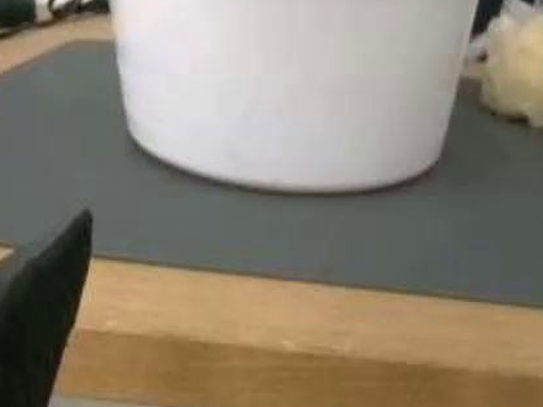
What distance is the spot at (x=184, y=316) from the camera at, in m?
0.230 meters
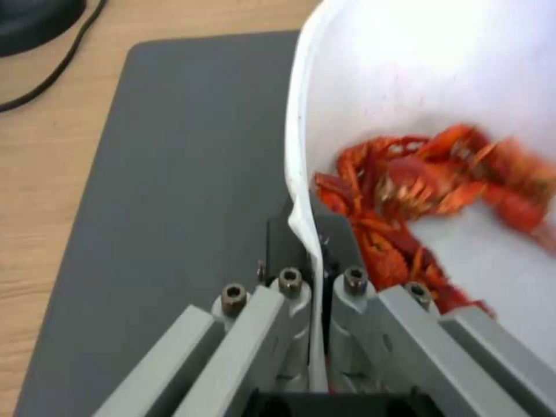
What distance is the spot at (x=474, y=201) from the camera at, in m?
0.210 meters
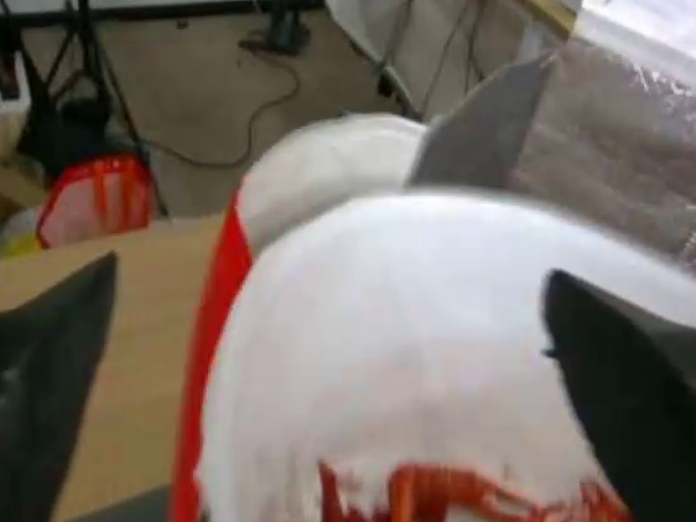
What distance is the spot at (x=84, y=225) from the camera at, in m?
1.454 meters
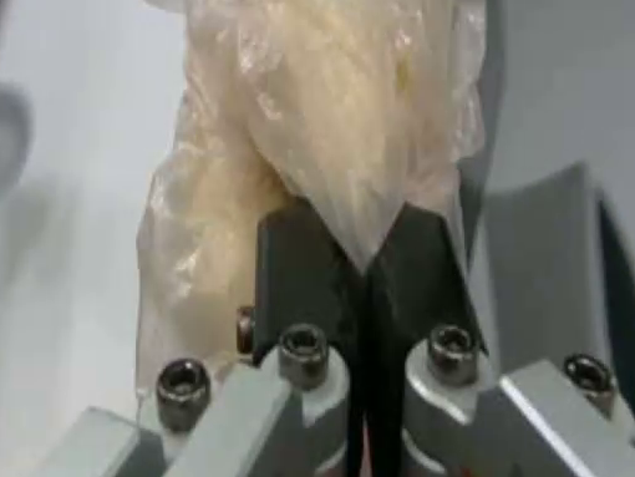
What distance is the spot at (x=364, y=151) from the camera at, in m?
0.122 meters
